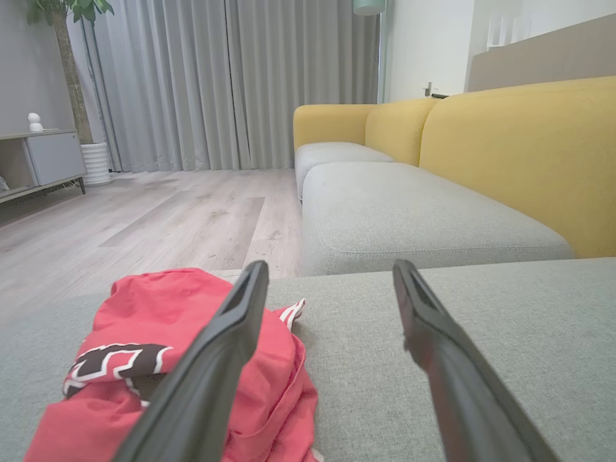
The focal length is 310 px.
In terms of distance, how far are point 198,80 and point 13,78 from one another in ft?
4.92

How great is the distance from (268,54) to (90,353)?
11.929 ft

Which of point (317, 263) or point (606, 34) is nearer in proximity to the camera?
point (317, 263)

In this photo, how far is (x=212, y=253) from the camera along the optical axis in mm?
1428

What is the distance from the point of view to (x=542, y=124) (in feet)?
2.59

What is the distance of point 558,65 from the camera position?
3.575 feet

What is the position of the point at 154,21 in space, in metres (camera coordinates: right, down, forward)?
(-1.482, -2.028, 3.145)

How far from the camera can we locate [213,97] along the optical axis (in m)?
3.39

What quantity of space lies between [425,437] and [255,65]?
3.68 metres

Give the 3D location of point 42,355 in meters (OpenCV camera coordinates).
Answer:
(-0.255, 0.120, 0.302)

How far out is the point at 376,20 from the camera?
10.610 feet

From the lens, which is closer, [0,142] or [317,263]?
[317,263]

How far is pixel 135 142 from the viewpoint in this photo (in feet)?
11.42

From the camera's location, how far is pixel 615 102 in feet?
1.97

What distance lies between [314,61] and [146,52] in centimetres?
167.3

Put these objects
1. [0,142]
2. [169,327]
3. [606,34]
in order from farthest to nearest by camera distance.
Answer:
[0,142], [606,34], [169,327]

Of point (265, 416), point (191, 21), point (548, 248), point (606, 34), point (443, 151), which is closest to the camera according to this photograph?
point (265, 416)

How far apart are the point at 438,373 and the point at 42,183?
9.010 ft

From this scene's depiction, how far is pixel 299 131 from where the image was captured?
110.09 inches

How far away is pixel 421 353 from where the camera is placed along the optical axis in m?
0.08

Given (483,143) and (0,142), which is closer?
(483,143)

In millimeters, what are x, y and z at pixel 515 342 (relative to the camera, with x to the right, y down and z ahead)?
(185, 99, 261)

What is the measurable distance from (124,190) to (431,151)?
94.71 inches
